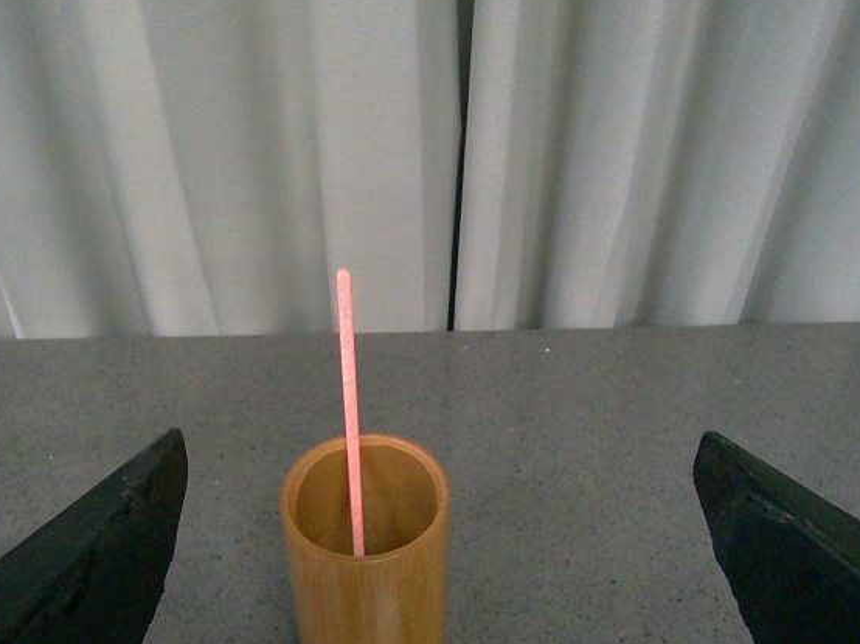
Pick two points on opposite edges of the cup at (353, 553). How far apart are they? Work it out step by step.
Physical span ≈ 7.1 cm
Edges: (287, 553), (446, 553)
Apparent span = 446 - 287 = 159 px
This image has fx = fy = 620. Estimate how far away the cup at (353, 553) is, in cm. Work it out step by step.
Depth = focal length * physical span / apparent span = 620 * 7.1 / 159 = 27.7 cm
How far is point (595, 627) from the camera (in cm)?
36.4
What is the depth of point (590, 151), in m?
0.576
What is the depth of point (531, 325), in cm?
68.7
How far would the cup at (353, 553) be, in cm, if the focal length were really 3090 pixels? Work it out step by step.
Depth = focal length * physical span / apparent span = 3090 * 7.1 / 159 = 138.0 cm
